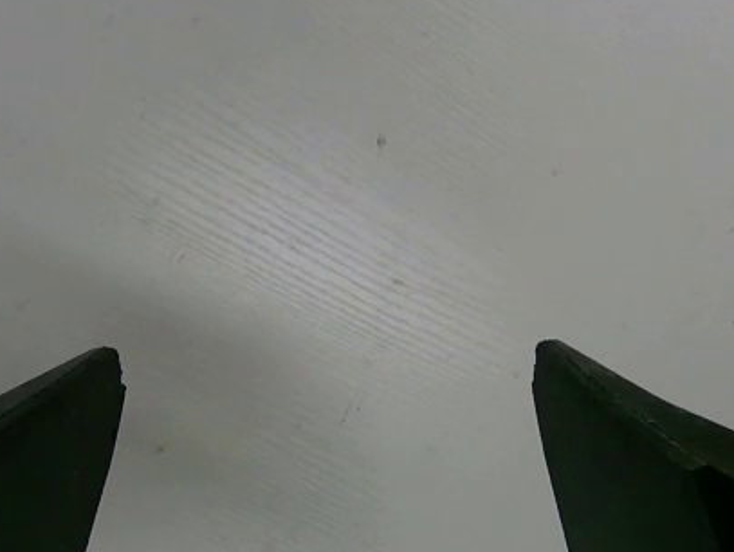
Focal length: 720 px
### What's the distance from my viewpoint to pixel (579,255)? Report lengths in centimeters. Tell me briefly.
From where the picture was taken, pixel (579,255) is about 33.1 centimeters away.

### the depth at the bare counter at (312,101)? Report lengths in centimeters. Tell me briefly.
The bare counter at (312,101) appears at a camera distance of 29.8 centimeters.

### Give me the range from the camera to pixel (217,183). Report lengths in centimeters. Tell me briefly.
From the lens, pixel (217,183) is about 28.7 centimeters away.

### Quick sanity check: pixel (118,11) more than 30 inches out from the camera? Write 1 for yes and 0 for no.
0

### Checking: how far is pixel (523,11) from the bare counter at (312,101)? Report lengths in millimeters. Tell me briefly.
The bare counter at (312,101) lies at a distance from pixel (523,11) of about 109 millimeters.

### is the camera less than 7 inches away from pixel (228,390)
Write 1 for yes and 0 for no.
0

